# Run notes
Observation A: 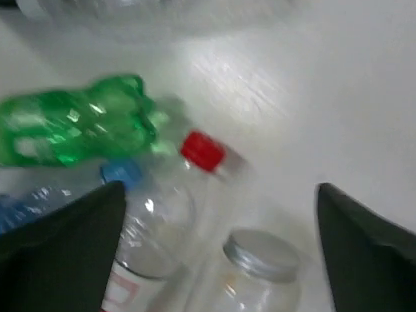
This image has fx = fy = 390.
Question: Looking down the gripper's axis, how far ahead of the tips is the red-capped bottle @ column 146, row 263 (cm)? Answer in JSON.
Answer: {"answer_cm": 3.6}

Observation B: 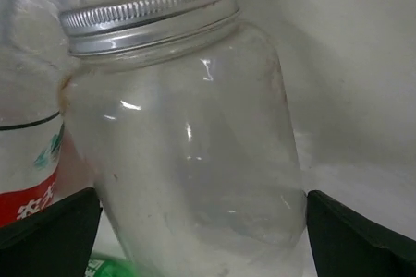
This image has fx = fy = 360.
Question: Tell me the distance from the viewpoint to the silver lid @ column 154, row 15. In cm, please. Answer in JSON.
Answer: {"answer_cm": 10.3}

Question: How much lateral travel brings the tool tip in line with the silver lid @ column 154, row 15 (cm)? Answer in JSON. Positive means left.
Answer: {"left_cm": 1.2}

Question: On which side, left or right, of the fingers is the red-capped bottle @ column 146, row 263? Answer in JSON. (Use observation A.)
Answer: {"answer": "left"}

